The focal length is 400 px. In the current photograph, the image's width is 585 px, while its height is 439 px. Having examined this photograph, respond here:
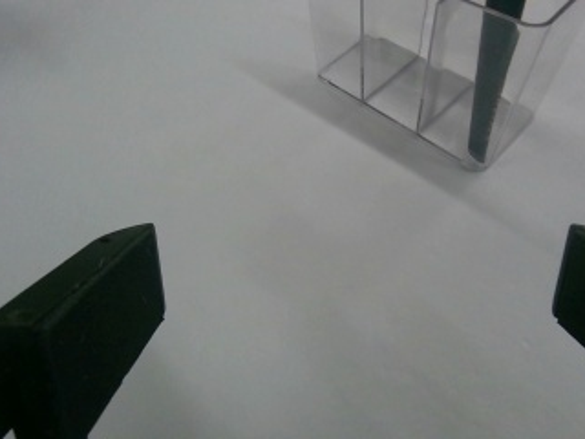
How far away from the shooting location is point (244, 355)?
178 millimetres

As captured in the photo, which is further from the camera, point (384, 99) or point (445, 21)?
point (384, 99)

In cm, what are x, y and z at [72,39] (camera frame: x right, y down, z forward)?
(-17.6, -14.5, 32.9)

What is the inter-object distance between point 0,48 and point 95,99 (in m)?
0.122

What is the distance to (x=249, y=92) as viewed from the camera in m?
0.267

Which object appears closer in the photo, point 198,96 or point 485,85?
point 485,85

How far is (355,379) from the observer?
16.6 centimetres

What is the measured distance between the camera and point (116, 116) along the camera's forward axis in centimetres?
27.4

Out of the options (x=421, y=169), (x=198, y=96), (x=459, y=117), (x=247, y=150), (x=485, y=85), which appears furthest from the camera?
(x=198, y=96)

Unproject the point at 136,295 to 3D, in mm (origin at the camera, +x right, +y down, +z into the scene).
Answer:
(-32, 15, 83)

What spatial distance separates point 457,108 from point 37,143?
261 mm

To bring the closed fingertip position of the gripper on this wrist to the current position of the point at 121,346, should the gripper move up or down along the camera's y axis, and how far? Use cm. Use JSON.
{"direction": "down", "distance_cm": 1.8}

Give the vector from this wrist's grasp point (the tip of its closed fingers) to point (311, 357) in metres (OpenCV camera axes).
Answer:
(-0.008, 0.054, 0.062)

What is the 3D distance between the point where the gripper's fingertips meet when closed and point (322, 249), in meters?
0.088

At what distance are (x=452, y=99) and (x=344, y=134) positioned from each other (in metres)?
0.068

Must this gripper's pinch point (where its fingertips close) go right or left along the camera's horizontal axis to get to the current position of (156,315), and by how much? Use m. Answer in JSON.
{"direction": "left", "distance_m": 0.047}

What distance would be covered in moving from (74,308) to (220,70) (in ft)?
0.821

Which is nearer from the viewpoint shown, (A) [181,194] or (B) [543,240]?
(B) [543,240]

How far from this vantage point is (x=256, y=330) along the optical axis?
18.4 centimetres

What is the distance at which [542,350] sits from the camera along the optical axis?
15.9 cm

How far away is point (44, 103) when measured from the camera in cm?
29.1

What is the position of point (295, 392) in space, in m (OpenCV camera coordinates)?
(0.001, 0.073, 0.167)

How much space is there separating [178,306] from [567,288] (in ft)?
0.536

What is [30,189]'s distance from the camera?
251 mm

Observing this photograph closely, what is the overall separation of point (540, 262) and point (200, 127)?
207 millimetres

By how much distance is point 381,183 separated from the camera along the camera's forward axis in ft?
0.701

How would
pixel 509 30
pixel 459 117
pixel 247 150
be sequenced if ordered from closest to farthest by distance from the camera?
pixel 509 30 < pixel 459 117 < pixel 247 150
